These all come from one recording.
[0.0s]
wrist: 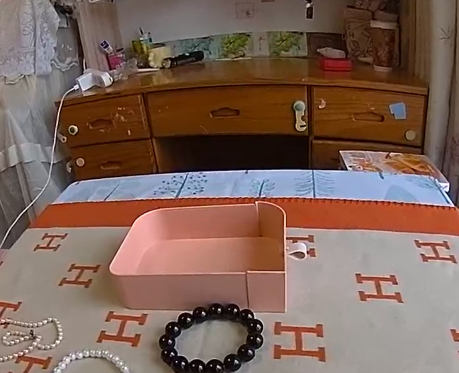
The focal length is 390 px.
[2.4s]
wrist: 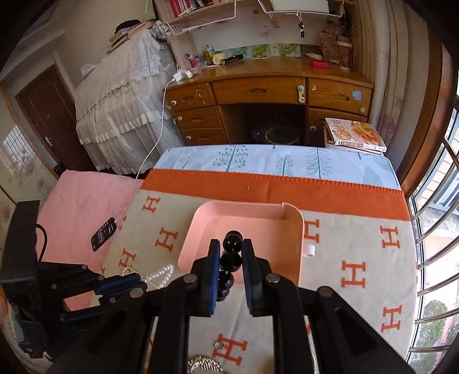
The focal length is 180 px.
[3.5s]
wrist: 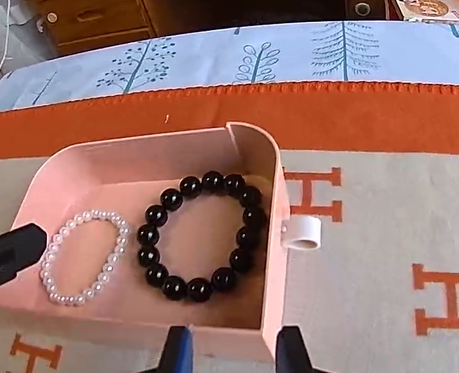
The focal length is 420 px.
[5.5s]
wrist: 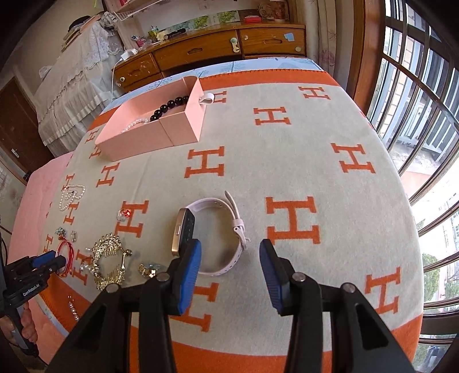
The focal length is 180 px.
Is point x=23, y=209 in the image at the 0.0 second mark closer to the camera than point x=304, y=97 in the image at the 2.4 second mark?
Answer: nope
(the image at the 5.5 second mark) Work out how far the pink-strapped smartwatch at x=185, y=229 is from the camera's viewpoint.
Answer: 0.14 m
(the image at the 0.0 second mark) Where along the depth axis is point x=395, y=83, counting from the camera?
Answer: 1.00 m
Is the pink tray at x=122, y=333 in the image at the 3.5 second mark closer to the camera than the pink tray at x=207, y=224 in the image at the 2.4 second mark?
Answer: yep
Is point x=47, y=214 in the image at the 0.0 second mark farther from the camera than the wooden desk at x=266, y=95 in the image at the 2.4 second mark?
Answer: nope
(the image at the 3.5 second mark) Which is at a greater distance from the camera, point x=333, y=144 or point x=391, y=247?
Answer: point x=333, y=144
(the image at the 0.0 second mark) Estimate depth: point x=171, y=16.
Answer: 1.54 m
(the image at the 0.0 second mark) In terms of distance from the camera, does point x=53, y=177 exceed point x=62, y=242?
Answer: yep
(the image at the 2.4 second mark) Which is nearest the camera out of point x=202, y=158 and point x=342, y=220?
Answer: point x=342, y=220
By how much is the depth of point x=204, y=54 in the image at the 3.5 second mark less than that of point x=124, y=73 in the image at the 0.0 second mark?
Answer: 1.02 m
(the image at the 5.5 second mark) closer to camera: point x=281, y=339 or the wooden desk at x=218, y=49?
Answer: point x=281, y=339
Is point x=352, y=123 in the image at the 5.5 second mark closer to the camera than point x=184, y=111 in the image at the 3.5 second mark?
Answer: yep
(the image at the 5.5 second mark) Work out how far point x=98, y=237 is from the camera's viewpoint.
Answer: 0.18 m
